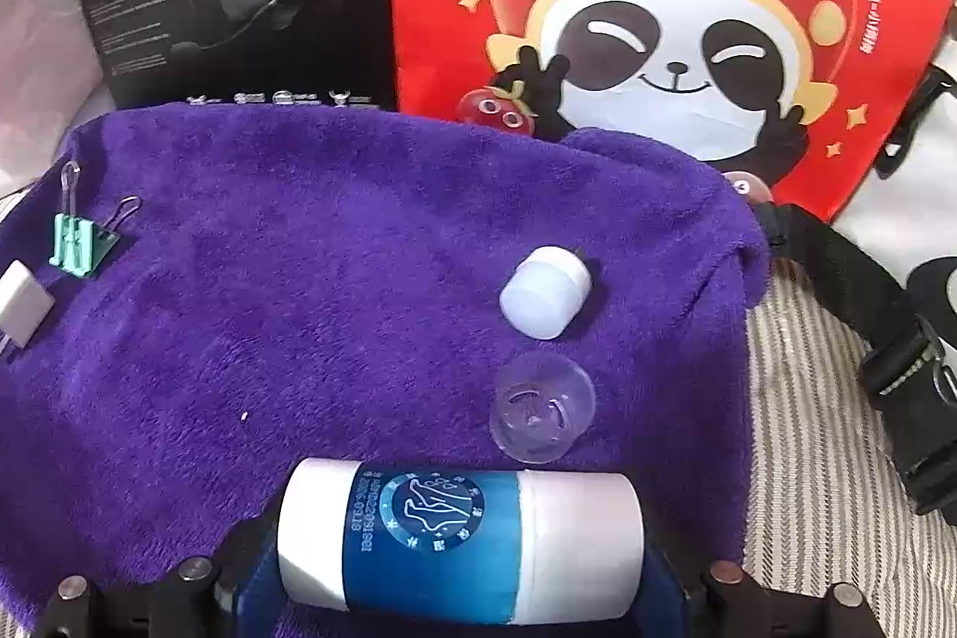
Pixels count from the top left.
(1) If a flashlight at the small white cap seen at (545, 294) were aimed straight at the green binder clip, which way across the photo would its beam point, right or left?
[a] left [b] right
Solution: a
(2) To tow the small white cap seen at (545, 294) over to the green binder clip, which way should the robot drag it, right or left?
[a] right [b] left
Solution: b
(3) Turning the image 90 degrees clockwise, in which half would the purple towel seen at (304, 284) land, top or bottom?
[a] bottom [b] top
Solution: b
